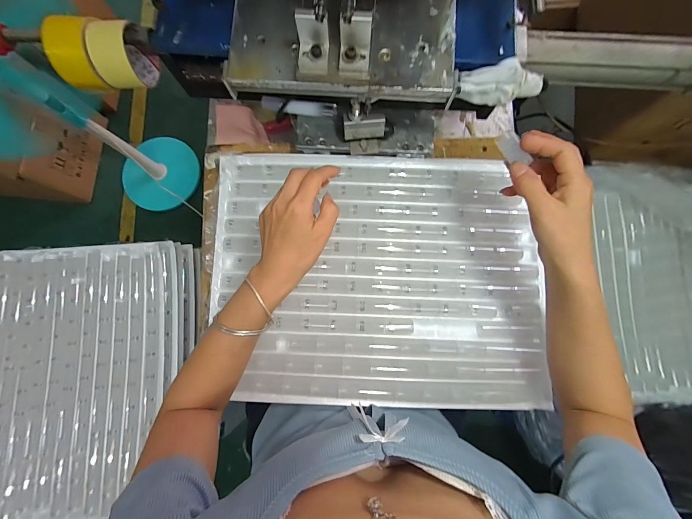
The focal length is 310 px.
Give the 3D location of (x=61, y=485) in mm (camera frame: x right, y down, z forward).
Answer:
(-465, 368, 503)

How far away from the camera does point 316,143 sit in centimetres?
44.5

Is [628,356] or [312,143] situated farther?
[628,356]

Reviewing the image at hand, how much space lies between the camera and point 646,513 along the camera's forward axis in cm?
21.3

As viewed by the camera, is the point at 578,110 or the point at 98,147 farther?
the point at 98,147

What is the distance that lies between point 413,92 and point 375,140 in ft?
0.347

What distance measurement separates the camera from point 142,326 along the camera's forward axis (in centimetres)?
54.8

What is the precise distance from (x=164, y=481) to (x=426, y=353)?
30.6 centimetres

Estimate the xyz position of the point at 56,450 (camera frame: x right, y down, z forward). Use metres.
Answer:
(-0.483, 0.318, 0.514)

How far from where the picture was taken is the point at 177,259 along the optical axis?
0.594 metres

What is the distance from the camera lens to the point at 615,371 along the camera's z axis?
0.983 ft

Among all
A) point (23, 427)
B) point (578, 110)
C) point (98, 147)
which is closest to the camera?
point (23, 427)

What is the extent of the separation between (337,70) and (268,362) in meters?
0.361

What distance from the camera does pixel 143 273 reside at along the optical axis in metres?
0.558

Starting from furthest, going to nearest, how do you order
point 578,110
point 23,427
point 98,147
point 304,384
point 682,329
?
point 98,147
point 578,110
point 682,329
point 23,427
point 304,384

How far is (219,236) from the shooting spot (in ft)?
1.433

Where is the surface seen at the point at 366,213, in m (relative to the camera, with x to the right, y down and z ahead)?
(0.029, -0.066, 0.439)

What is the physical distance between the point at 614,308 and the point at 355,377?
62.2 cm

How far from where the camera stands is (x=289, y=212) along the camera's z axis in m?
0.291

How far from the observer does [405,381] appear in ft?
1.341

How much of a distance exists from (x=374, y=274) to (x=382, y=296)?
0.106 ft

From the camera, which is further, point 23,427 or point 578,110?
point 578,110

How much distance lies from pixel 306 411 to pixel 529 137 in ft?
1.351
